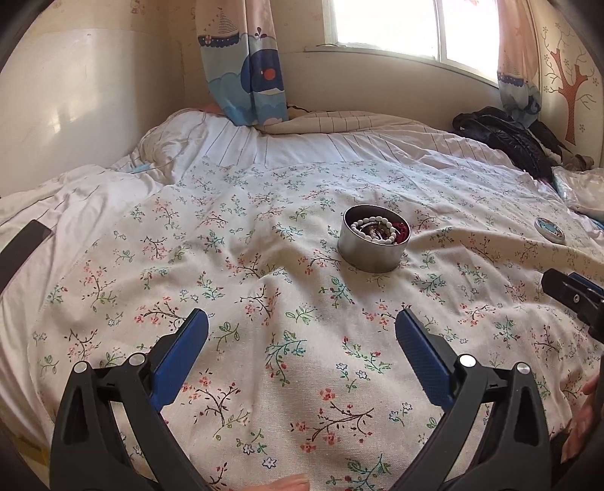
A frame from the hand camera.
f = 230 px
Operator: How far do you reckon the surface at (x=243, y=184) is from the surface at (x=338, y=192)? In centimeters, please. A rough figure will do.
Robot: 21cm
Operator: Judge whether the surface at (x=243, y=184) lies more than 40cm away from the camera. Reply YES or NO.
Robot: YES
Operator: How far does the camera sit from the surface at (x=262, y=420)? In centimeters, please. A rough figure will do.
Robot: 13cm
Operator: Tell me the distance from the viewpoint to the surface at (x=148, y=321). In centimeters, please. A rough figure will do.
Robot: 19cm
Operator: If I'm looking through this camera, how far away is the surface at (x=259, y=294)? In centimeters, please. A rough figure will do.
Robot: 26cm
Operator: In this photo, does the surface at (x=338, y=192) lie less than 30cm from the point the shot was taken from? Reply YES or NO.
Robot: NO
